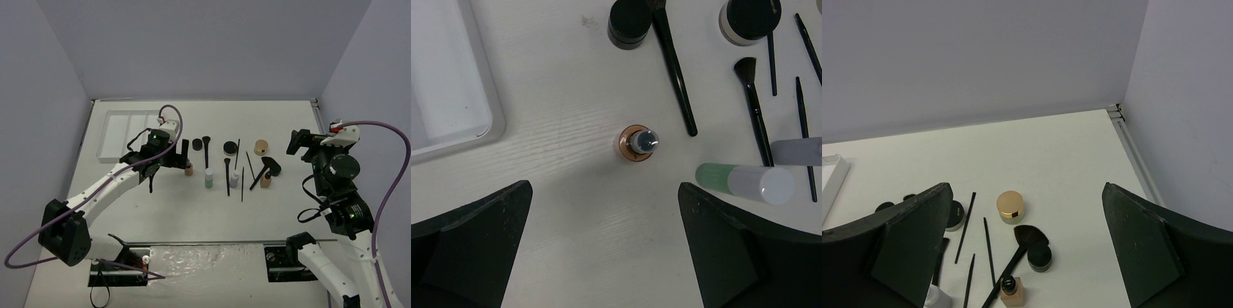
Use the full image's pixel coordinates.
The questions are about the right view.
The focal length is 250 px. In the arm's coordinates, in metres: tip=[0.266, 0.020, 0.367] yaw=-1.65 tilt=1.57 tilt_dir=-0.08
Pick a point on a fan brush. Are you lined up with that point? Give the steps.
Fan brush: pixel (1027, 237)
Where the gripper would land, going straight down: (1046, 306)
Offset right in the picture ≈ -0.031 m
Offset up in the picture ≈ 0.123 m
Picture right, in the arm's axes = (cos(yaw), sin(yaw)) = (cos(-1.65), sin(-1.65)) = (-0.079, -0.997)
Picture up, in the arm's axes = (-sin(yaw), cos(yaw)) = (0.997, -0.079)
Move = offset right * picture right + offset up * picture up = -0.031 * (-0.079, -0.997) + 0.123 * (0.997, -0.079) = (0.125, 0.021) m
Goal = tip + move = (0.266, 0.020) + (0.125, 0.021) = (0.391, 0.041) m
Distance to move = sqrt(0.125^2 + 0.021^2) = 0.127 m
Lined up (within 0.02 m)? 0.127 >= 0.02, so no
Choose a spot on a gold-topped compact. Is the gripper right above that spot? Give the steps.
Gold-topped compact: pixel (1010, 205)
Where the gripper would land, going straight down: (1046, 306)
Offset right in the picture ≈ -0.062 m
Offset up in the picture ≈ 0.174 m
Picture right, in the arm's axes = (cos(yaw), sin(yaw)) = (cos(-1.65), sin(-1.65)) = (-0.079, -0.997)
Picture up, in the arm's axes = (-sin(yaw), cos(yaw)) = (0.997, -0.079)
Move = offset right * picture right + offset up * picture up = -0.062 * (-0.079, -0.997) + 0.174 * (0.997, -0.079) = (0.178, 0.048) m
Goal = tip + move = (0.266, 0.020) + (0.178, 0.048) = (0.444, 0.068) m
Distance to move = sqrt(0.178^2 + 0.048^2) = 0.184 m
Lined up (within 0.02 m)? 0.184 >= 0.02, so no
